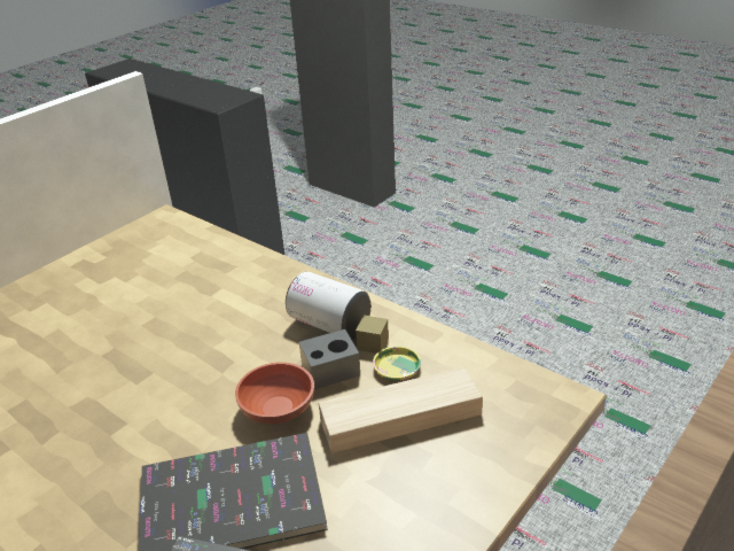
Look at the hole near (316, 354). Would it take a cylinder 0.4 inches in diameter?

Yep.

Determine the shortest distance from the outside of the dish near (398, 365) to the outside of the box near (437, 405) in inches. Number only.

1.1

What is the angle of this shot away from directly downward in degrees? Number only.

56

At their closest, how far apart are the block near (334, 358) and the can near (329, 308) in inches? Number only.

0.2

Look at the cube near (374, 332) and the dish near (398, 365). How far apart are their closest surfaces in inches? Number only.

0.2

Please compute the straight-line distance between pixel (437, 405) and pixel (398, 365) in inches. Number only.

4.8

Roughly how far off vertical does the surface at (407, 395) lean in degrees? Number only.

90

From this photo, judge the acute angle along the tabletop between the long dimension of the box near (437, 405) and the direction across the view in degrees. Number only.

16

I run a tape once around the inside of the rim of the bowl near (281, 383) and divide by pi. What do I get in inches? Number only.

3.7

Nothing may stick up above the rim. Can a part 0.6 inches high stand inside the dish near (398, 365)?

Nope.

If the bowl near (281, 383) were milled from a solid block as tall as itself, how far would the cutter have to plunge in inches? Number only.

1.3

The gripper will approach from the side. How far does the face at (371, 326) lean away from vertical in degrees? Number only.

89

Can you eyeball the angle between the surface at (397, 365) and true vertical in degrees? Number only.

90

